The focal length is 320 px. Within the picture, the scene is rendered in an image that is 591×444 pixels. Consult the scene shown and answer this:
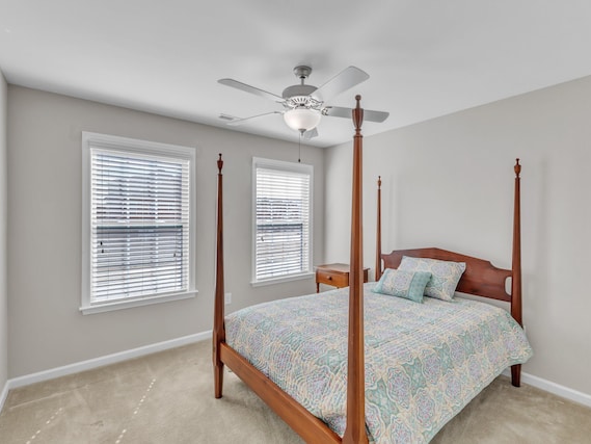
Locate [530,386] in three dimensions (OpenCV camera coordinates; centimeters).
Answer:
(197, 138, 267)

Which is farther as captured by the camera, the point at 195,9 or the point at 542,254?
the point at 542,254

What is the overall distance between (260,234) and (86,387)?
90.1 inches

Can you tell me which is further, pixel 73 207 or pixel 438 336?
pixel 73 207

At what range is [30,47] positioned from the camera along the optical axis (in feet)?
6.72

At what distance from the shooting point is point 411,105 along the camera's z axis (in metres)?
3.01

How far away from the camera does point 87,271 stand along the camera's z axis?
9.60ft

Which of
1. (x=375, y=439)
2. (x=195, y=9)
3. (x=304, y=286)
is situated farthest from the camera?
(x=304, y=286)

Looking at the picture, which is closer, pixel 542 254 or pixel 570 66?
pixel 570 66

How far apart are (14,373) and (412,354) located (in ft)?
10.2

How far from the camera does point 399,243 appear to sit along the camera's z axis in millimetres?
3749

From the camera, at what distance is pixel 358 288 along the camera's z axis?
1357 mm

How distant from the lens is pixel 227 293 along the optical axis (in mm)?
3851

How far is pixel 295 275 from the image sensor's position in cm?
451

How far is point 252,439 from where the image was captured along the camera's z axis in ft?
6.64

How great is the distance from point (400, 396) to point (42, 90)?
347 cm

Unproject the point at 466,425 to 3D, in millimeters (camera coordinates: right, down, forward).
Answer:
(1158, 1374, 2148)

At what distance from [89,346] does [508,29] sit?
13.1 ft

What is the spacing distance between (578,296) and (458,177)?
139 centimetres

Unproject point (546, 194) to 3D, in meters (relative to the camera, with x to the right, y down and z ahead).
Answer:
(2.07, -0.22, 2.62)

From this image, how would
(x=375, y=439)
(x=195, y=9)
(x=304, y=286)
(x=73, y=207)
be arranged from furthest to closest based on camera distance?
(x=304, y=286) > (x=73, y=207) > (x=195, y=9) > (x=375, y=439)

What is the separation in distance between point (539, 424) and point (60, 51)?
13.3 ft

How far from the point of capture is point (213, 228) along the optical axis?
3655 mm
